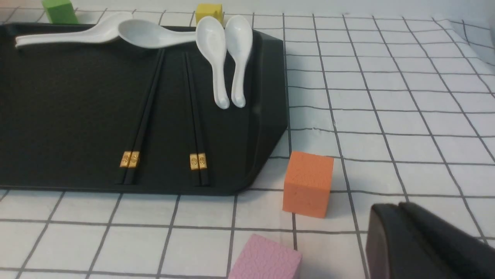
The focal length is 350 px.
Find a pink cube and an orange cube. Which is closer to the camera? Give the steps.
Pink cube: at (265, 259), depth ≈ 20.8 cm
Orange cube: at (308, 183), depth ≈ 24.6 cm
Compare the depths: 20.8 < 24.6
Closer to the camera: pink cube
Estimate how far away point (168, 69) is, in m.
0.41
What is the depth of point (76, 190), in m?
0.28
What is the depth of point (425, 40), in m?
0.46
